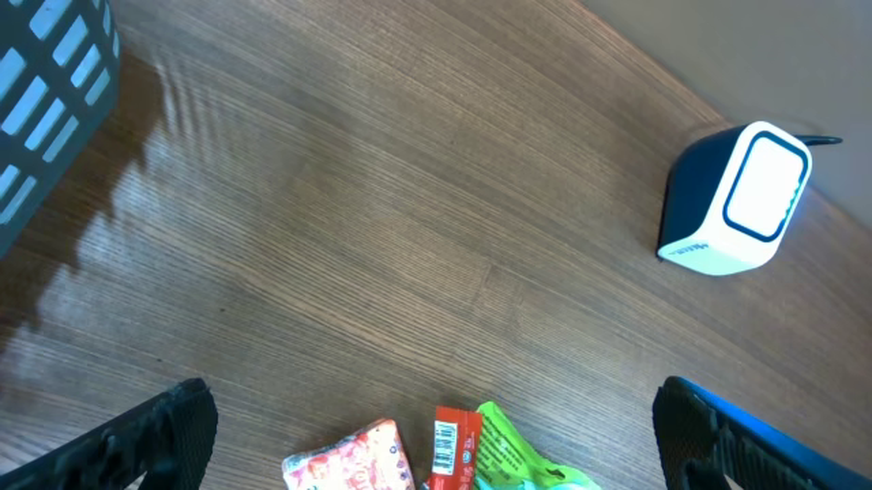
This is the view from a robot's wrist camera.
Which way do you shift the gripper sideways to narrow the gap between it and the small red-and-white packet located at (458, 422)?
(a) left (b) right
(b)
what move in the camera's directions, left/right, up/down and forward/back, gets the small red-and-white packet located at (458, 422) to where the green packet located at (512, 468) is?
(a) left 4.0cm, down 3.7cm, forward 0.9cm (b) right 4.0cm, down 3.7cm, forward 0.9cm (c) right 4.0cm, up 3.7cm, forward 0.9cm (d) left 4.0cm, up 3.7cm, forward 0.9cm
(b)
